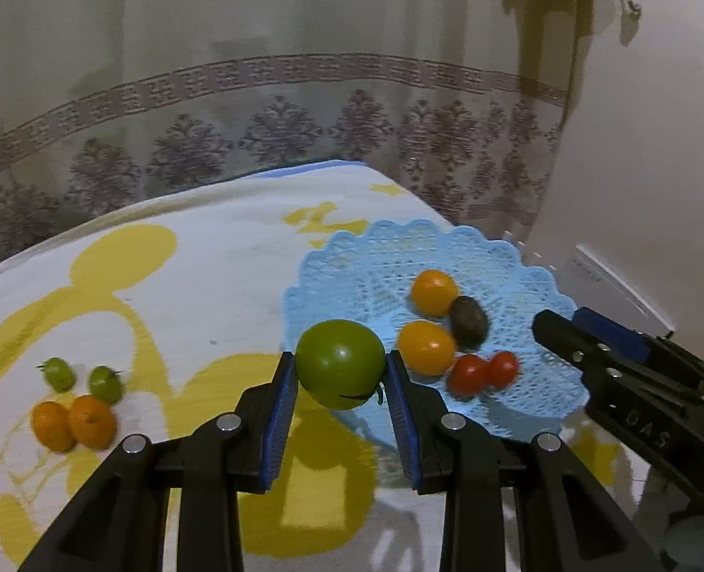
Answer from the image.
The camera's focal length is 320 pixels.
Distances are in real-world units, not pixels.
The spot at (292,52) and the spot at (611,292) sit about 100.1 centimetres from each other.
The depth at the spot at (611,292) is 73.2 centimetres.
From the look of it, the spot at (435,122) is 55.7 centimetres from the camera.
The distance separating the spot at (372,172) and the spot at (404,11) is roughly 30.3 centimetres.
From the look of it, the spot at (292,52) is 40.1 centimetres from the camera.
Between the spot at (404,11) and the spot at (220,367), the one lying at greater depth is the spot at (404,11).
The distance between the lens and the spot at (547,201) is 85.7 centimetres.
